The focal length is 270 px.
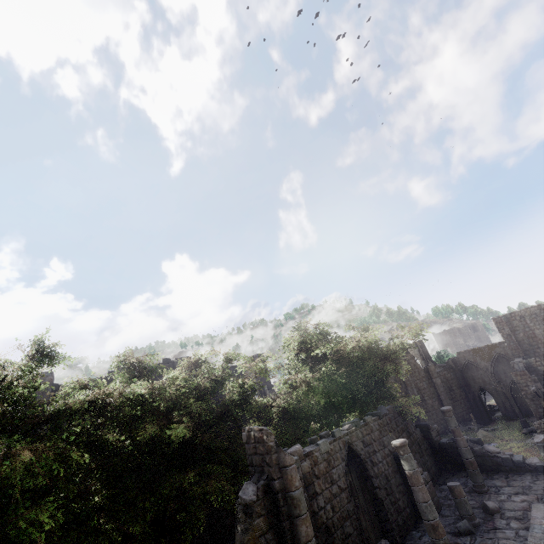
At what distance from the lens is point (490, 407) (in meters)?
47.2

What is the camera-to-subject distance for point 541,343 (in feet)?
123

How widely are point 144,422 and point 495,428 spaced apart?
4131cm

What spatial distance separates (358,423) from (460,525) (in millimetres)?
5181

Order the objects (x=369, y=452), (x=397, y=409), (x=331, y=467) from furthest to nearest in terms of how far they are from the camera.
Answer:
(x=397, y=409)
(x=369, y=452)
(x=331, y=467)

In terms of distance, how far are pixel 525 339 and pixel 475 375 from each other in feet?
27.5

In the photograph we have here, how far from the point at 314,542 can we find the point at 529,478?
44.8ft

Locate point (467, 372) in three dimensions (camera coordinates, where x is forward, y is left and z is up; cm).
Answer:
(4178, -3010, -1547)

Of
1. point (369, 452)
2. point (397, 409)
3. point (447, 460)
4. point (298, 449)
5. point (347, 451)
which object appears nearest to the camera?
point (298, 449)

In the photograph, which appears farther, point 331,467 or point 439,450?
point 439,450

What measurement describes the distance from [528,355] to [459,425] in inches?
543

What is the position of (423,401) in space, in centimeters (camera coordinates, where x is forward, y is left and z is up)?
(3878, -2163, -1848)

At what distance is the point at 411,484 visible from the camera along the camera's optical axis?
10305 millimetres

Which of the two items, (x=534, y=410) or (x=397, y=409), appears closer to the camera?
(x=397, y=409)

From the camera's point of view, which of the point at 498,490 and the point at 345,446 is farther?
the point at 498,490

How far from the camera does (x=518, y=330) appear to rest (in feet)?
129

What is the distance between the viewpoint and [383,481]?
12820 mm

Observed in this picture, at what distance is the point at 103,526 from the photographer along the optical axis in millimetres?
9883

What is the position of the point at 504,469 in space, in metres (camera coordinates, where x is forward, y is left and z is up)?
(15.53, -13.27, -11.28)

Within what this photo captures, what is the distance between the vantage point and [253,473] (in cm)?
940

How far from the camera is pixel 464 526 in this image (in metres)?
11.3

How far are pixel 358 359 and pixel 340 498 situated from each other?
7.35 m

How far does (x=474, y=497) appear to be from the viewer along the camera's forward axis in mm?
13836
